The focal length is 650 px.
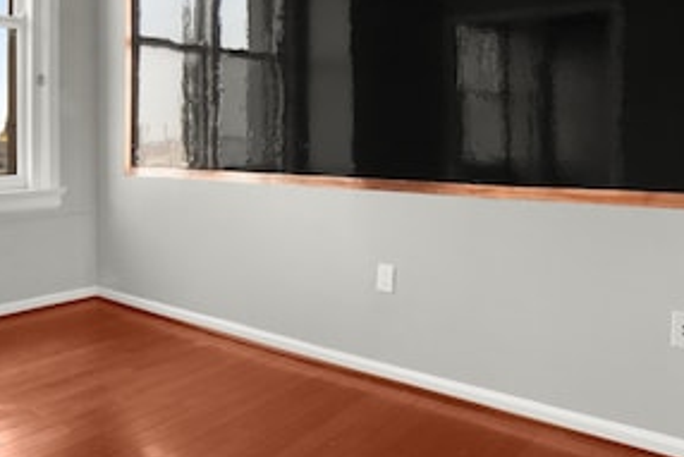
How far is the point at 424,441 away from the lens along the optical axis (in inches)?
94.6

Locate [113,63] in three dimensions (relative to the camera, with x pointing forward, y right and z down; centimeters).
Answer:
(372, -141, -102)

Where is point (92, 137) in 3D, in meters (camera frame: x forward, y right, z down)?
(3.84, -1.58, -0.57)

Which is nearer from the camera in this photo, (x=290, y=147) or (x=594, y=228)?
(x=594, y=228)

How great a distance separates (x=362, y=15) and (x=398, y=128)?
519mm

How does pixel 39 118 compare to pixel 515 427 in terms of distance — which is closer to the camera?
pixel 515 427

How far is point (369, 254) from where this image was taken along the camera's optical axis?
2934mm

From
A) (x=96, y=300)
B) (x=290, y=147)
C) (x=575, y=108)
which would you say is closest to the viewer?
(x=575, y=108)

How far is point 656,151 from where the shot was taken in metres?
2.32

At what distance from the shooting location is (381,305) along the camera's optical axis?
2.92 m

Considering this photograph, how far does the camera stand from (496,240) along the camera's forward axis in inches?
104

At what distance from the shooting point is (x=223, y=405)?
2.56 metres

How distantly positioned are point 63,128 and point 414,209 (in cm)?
222

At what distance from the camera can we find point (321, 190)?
303 cm

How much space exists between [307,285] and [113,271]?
146cm

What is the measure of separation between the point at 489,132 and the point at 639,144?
0.48 metres

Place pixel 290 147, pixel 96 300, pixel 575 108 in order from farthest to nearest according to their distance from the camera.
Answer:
pixel 96 300
pixel 290 147
pixel 575 108

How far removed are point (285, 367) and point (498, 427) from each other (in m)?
0.91

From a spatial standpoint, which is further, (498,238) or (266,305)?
(266,305)

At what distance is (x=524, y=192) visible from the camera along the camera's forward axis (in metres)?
2.55

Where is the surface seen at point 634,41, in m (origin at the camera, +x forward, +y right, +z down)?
(2.30, 0.92, -0.62)

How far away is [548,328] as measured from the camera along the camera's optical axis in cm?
258

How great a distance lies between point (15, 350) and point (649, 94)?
9.22 ft
